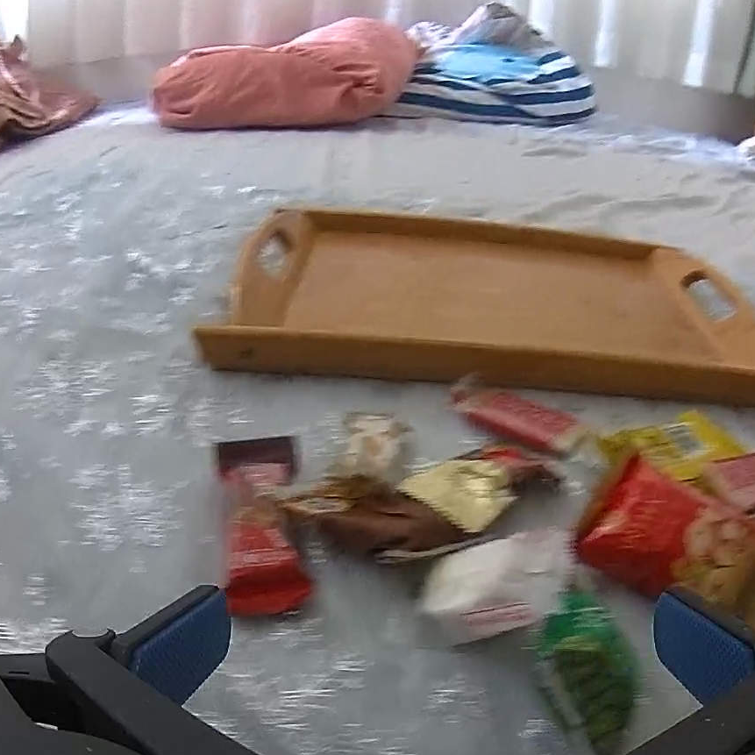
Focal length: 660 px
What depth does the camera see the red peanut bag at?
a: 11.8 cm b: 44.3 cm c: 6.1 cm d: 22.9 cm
d
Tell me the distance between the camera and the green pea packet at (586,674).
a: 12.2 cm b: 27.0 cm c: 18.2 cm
c
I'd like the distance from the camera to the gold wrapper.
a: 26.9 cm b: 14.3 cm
a
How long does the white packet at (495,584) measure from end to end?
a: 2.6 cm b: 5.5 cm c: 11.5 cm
b
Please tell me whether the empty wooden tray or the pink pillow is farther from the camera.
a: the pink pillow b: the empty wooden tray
a
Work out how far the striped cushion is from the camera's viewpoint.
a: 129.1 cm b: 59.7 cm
a
